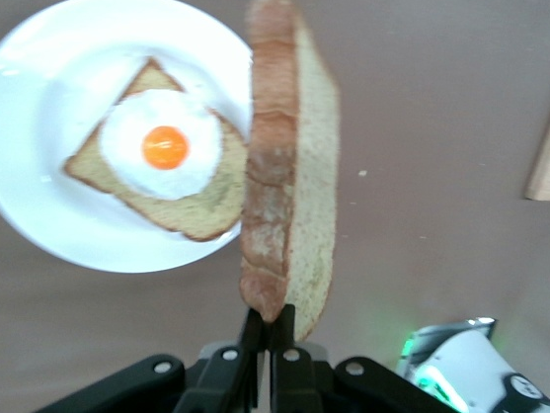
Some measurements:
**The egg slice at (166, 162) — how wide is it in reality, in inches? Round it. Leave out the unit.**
4

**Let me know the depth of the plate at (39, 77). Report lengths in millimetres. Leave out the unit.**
269

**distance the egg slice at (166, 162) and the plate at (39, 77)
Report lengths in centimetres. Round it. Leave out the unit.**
10

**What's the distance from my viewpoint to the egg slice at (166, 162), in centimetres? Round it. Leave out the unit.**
31

